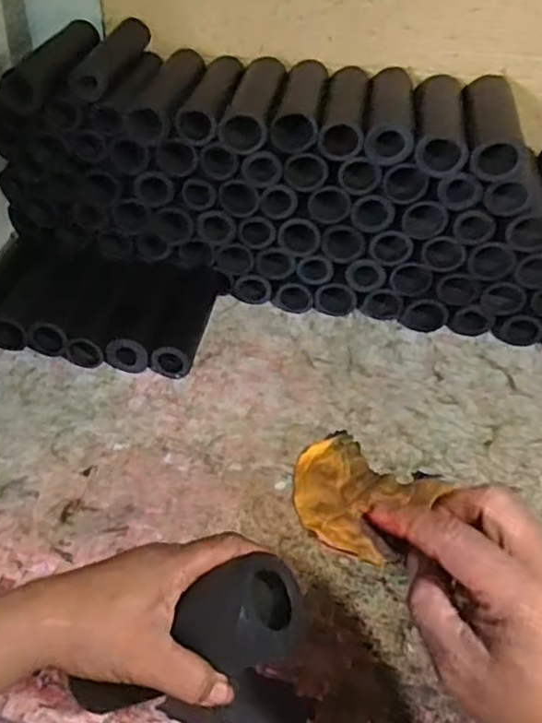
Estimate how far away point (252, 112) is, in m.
0.845
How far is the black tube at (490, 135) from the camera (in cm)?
81.5
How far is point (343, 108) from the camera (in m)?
0.839
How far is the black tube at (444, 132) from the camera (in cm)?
83.5
